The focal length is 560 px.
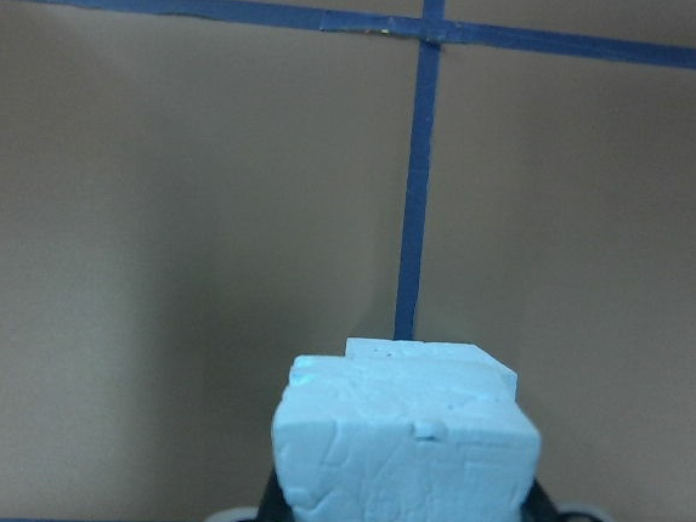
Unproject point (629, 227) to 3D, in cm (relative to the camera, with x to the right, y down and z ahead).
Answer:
(13.4, -1.6, 26.7)

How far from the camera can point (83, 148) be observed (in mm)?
248

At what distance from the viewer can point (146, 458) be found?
255 mm

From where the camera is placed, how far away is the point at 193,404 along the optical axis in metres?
0.26

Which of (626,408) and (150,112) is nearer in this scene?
(150,112)

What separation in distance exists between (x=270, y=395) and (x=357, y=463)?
5.48 inches

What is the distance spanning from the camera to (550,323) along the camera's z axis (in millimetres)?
266

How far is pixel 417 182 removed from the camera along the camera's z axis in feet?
0.85

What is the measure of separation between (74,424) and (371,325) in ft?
0.46

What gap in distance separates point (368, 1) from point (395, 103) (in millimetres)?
46

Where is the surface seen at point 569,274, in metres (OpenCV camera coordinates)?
(0.104, 0.007, 0.266)

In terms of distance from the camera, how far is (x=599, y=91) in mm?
263

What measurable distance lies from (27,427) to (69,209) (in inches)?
3.93

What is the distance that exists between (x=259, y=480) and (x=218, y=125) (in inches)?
6.41

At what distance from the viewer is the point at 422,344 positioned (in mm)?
259

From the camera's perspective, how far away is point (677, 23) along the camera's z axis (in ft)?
0.87

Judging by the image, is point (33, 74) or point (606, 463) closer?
point (33, 74)

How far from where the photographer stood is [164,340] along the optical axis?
254mm

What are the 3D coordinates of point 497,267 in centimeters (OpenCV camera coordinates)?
(7.0, 0.3, 26.3)

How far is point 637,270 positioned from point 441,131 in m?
0.12
